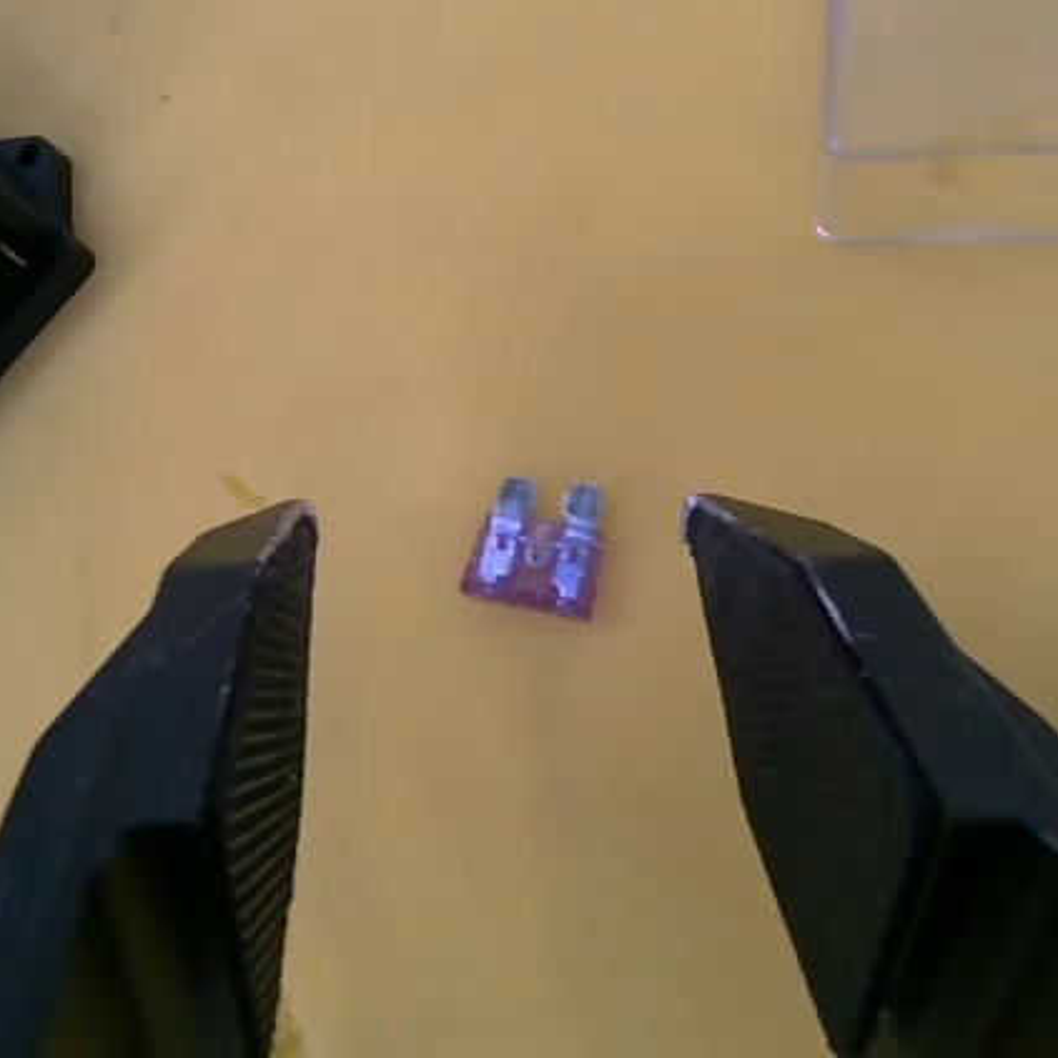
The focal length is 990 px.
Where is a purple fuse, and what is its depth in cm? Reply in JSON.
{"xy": [540, 555], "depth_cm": 13.3}
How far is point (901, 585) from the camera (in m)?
0.07
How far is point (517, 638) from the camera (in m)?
0.13
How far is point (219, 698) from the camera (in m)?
0.06
